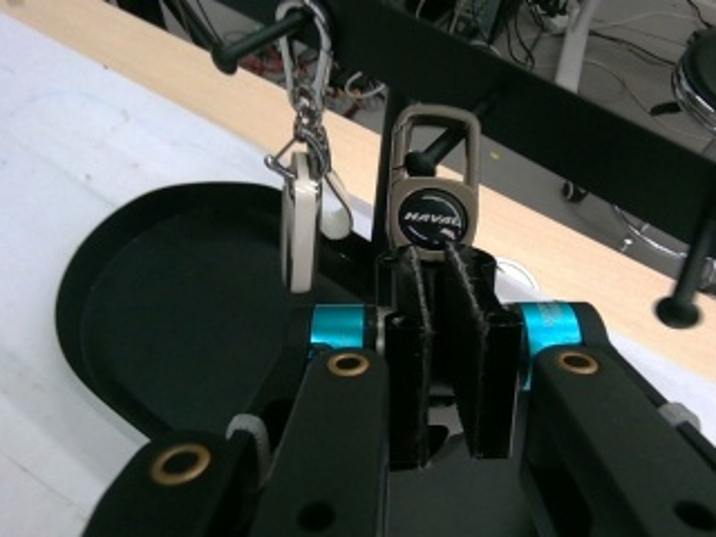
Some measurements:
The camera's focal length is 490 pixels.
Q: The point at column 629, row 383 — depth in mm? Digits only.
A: 64
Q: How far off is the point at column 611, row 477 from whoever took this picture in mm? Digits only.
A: 49
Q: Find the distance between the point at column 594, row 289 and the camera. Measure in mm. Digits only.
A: 343
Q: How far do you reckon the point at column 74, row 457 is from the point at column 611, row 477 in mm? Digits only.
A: 273
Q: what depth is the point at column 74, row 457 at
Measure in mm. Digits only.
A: 251
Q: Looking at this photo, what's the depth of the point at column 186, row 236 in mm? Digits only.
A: 324
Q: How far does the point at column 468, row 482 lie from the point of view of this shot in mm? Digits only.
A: 253
